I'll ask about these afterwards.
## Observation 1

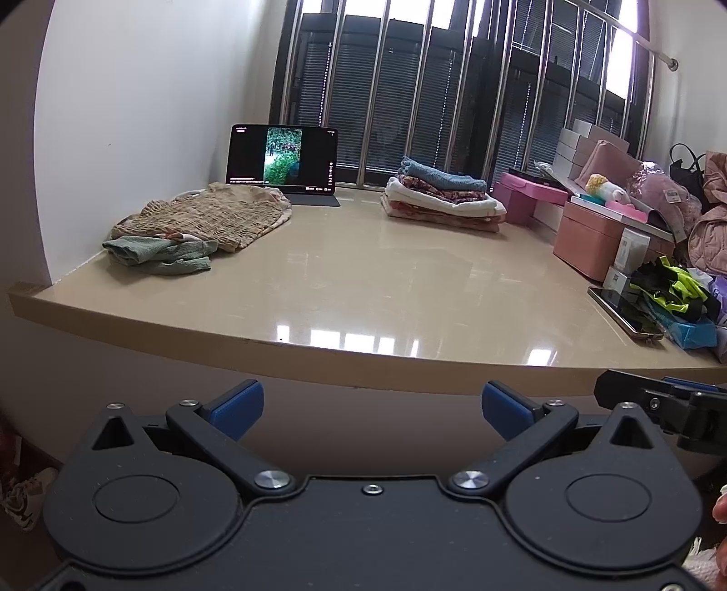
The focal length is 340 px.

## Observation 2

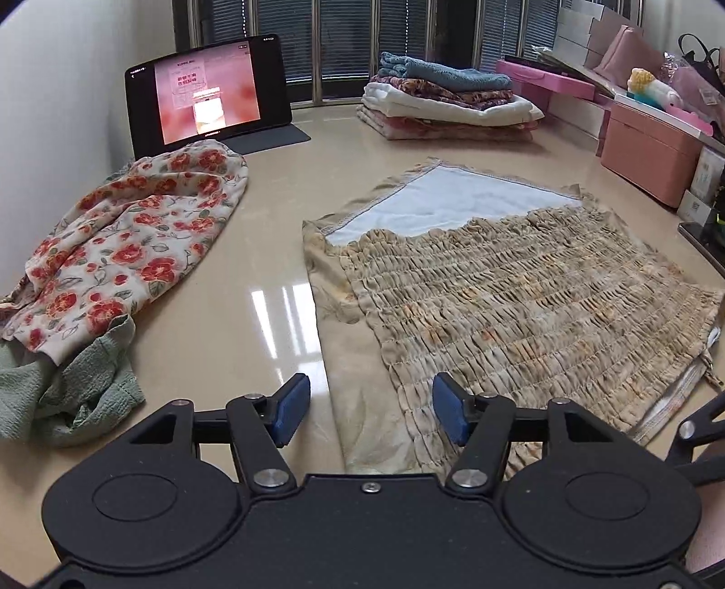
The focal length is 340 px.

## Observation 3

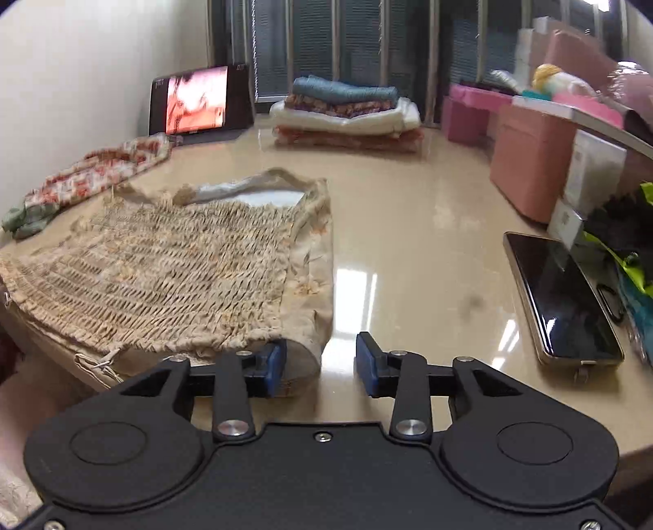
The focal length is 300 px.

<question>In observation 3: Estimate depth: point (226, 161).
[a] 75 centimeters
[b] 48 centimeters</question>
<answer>[b] 48 centimeters</answer>
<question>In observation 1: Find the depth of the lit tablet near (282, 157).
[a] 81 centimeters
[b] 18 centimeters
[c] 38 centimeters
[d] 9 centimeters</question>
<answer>[a] 81 centimeters</answer>
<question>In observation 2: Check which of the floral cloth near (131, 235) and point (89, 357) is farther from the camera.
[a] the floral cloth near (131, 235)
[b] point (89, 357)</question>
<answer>[a] the floral cloth near (131, 235)</answer>
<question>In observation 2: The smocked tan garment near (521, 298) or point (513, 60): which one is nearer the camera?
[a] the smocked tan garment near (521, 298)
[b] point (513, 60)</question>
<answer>[a] the smocked tan garment near (521, 298)</answer>
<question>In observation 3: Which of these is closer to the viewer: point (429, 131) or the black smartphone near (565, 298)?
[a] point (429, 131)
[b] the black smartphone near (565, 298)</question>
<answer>[b] the black smartphone near (565, 298)</answer>
